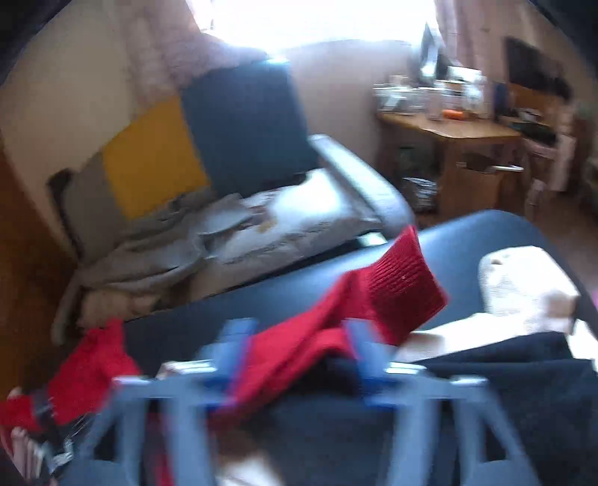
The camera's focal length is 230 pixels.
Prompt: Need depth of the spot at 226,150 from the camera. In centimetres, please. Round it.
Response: 67 cm

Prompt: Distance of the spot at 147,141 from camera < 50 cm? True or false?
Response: False

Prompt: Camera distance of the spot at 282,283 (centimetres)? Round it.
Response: 31 cm

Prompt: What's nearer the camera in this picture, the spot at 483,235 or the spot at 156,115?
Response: The spot at 483,235

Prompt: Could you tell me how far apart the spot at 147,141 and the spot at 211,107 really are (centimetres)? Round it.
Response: 26 cm

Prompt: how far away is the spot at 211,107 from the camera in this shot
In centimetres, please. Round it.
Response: 60 cm

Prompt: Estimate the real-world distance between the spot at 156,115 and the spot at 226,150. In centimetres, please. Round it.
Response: 31 cm

